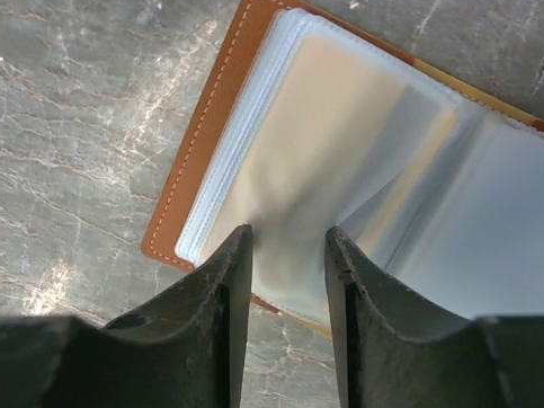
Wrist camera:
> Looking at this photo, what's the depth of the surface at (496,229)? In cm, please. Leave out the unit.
14.1
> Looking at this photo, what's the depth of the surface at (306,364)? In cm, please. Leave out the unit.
17.9
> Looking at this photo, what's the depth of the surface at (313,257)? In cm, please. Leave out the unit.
15.6
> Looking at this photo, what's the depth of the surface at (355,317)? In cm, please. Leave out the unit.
8.4
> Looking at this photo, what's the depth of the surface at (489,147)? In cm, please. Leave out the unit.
13.6
